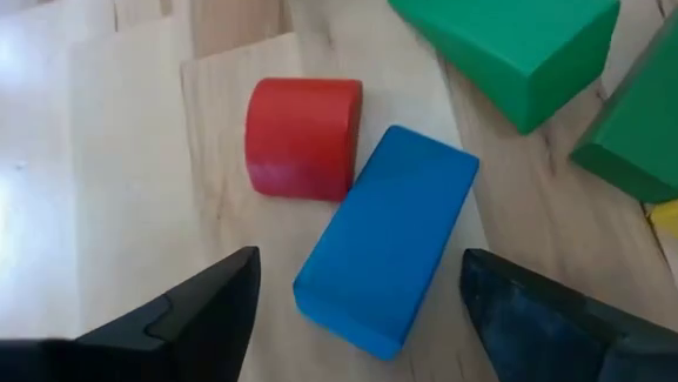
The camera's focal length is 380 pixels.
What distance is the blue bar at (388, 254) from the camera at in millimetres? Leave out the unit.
99
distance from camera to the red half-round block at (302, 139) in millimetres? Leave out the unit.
104
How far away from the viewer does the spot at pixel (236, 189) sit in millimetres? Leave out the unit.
125
